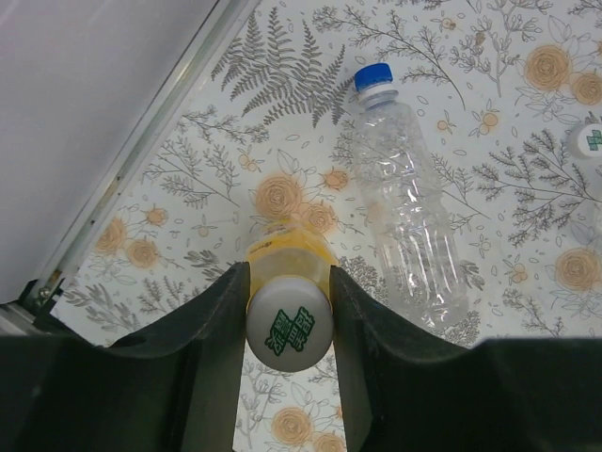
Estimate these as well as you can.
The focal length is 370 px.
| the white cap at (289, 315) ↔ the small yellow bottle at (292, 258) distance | 0.036 m. |
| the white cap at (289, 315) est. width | 0.028 m. |
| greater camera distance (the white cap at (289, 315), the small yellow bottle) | The small yellow bottle. |
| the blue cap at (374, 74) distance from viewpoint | 0.289 m. |
